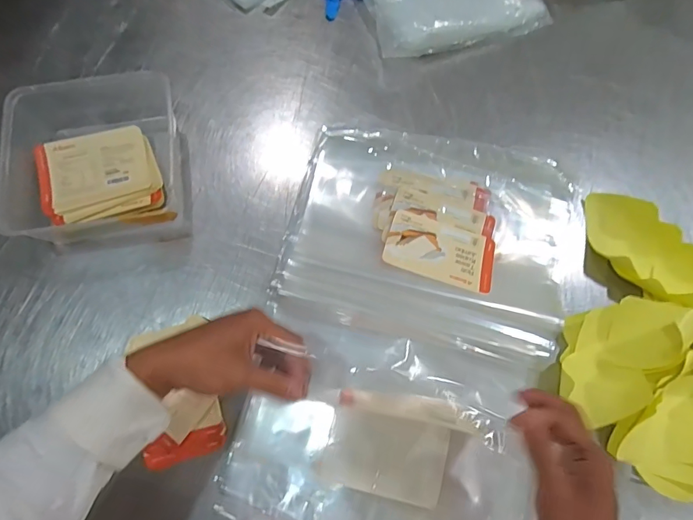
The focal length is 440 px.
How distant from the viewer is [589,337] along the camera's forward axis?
1.685ft

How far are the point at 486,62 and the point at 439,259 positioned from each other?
13.56 inches

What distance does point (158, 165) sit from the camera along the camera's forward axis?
1.890 ft

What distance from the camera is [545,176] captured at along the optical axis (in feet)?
1.835

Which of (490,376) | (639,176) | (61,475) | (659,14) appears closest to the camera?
(61,475)

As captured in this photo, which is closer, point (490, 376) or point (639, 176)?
point (490, 376)

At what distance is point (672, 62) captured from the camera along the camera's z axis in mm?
656

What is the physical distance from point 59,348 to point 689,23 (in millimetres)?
981

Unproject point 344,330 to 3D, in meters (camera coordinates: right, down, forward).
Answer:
(-0.003, 0.087, 0.543)

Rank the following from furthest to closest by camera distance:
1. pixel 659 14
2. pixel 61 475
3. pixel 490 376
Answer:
1. pixel 659 14
2. pixel 490 376
3. pixel 61 475

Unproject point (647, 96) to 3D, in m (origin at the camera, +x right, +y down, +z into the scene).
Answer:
(0.441, -0.239, 0.645)

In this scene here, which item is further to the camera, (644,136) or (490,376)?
(644,136)

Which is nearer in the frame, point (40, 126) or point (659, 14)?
point (40, 126)

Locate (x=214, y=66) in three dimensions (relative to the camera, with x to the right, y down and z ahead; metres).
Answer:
(-0.187, -0.274, 0.623)

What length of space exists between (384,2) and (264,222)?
363 millimetres

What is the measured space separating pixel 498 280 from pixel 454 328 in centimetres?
7.8

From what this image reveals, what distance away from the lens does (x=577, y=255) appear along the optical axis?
56.0cm

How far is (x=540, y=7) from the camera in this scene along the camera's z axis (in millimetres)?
645

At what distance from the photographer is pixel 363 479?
465 millimetres

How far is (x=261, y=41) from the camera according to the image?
63.5 centimetres

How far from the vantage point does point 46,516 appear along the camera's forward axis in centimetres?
30.3

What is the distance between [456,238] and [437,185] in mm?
74

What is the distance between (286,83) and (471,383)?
468 mm
